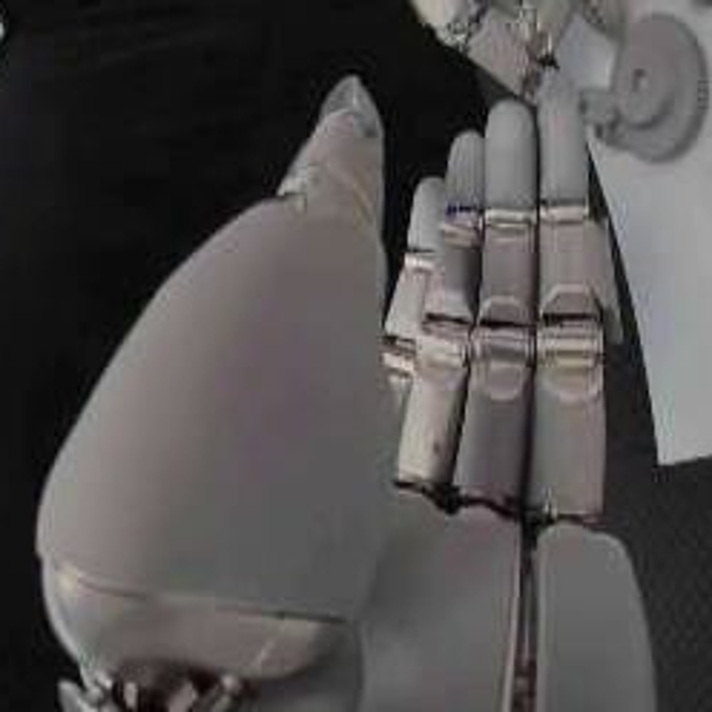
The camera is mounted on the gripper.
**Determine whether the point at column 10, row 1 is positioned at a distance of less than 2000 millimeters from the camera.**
Yes.

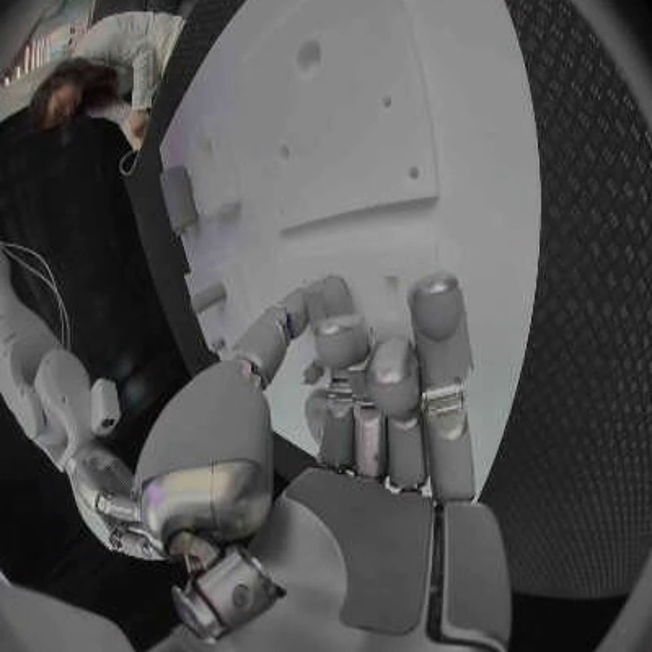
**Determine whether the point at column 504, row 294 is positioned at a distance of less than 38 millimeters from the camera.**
No.

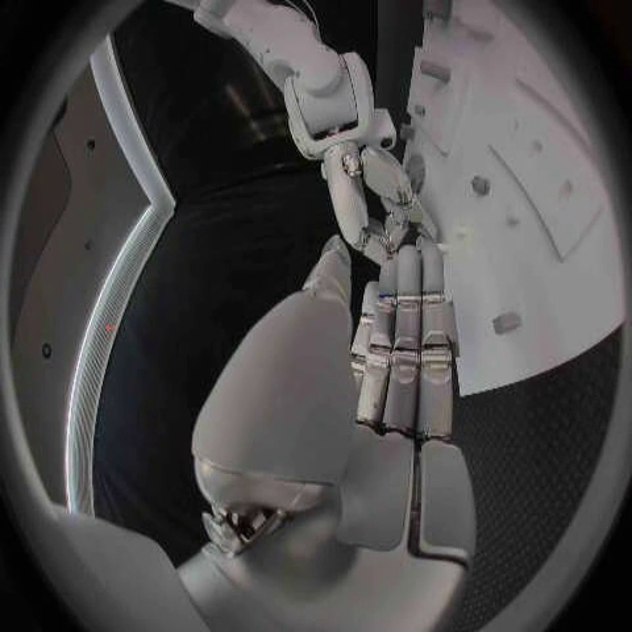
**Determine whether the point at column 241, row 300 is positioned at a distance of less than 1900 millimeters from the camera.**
Yes.

